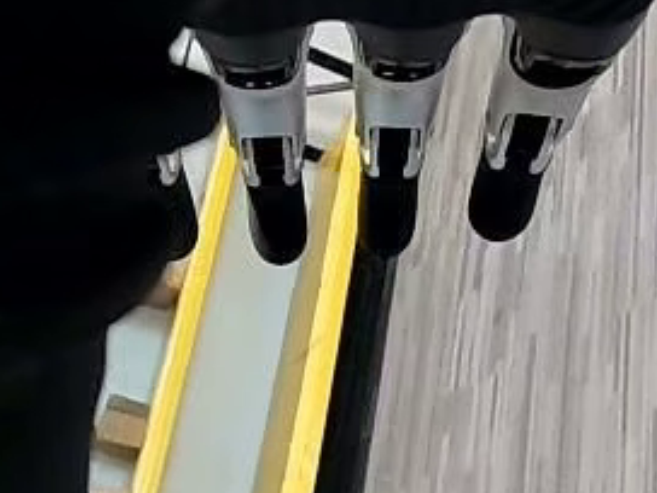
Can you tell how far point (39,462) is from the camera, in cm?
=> 6.3cm
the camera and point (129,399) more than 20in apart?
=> yep
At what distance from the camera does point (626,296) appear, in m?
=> 0.921m
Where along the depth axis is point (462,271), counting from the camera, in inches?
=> 52.9in
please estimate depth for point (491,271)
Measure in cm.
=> 124.7cm
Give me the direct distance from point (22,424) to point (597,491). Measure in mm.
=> 899mm
